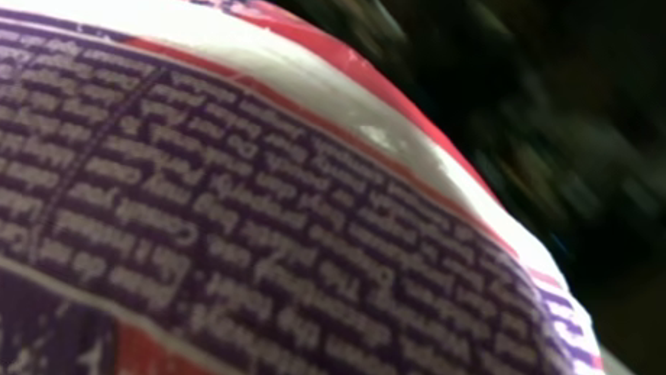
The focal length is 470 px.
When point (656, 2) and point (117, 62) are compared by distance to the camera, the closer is point (117, 62).
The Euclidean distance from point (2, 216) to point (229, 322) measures 0.03 m.
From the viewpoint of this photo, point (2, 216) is 0.05 m away.
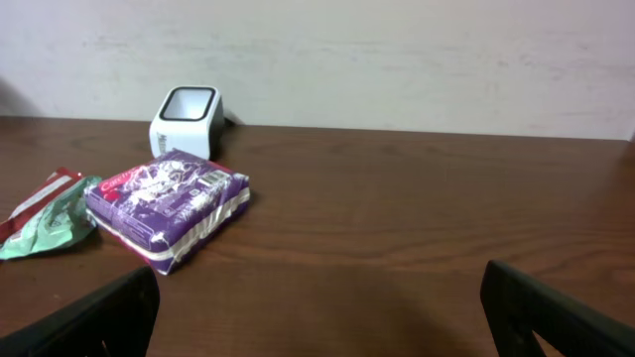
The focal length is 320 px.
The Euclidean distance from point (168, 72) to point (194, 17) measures 0.11 m.
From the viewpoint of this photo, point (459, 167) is 0.49 m away.
